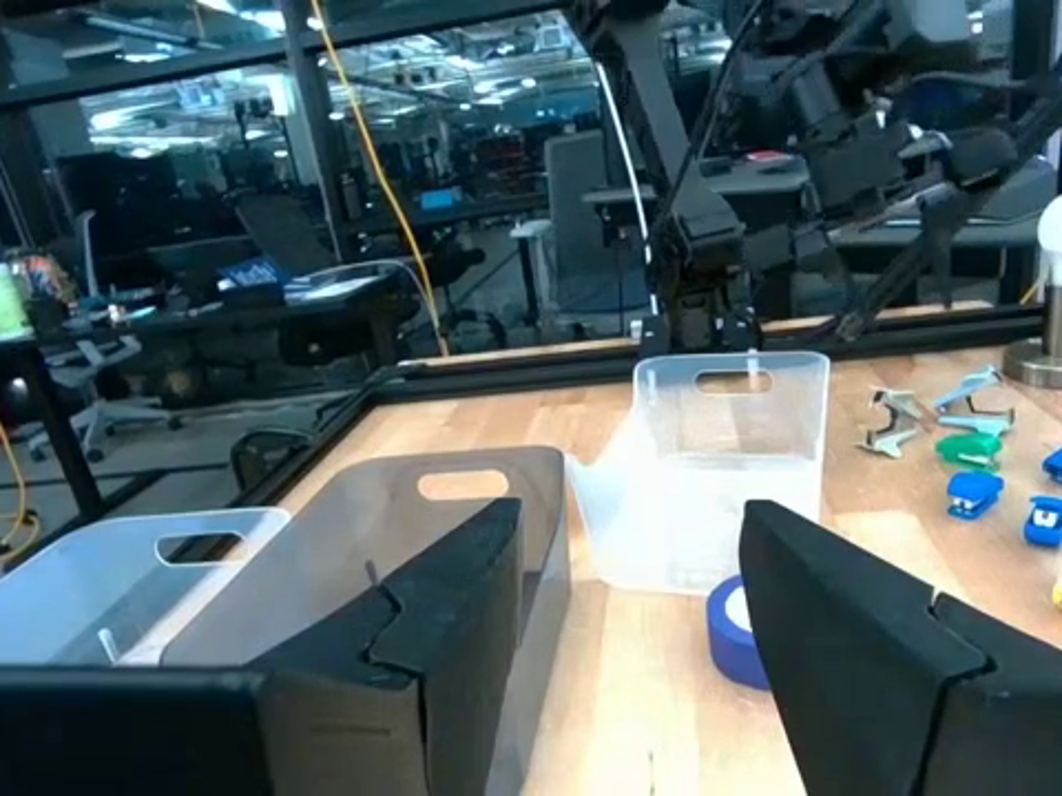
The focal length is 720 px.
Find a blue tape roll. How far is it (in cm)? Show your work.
Location: (726, 615)
Opposite edges: (718, 586), (744, 685)
Size in the image = √((744 − 718)² + (685 − 586)²) = 102 px
True size ≈ 5.2 cm
Distance = focal length × true size ÷ size in the image = 720 × 5.2 ÷ 102 = 36.7 cm
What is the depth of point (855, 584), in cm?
7.6
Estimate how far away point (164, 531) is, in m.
0.42
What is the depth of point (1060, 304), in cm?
62.7
